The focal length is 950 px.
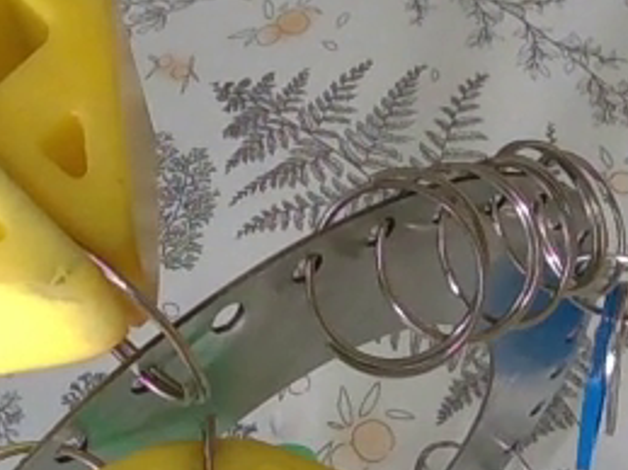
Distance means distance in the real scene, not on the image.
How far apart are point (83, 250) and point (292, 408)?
0.559ft

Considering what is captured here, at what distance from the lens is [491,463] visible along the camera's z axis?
22.8 cm

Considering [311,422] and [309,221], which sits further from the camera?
[309,221]

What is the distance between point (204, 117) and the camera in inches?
12.41

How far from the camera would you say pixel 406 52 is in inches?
12.37

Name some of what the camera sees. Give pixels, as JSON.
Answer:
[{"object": "blue key", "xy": [597, 374]}, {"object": "keyring", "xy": [381, 282]}, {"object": "small split ring", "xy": [166, 328]}]

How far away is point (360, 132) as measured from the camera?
0.299 m

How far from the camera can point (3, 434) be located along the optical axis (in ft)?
0.861

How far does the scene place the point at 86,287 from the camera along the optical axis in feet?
0.282

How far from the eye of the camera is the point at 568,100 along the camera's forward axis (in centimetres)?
29.1

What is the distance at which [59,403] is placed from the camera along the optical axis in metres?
0.265

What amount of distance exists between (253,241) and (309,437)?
2.48 inches

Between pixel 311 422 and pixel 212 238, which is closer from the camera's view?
pixel 311 422

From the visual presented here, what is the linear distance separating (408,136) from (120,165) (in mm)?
209

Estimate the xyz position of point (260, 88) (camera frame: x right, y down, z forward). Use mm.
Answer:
(-18, -50, 318)

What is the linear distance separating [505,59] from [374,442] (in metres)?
0.131

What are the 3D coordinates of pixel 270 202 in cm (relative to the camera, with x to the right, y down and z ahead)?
(-1.4, -1.0, 29.0)
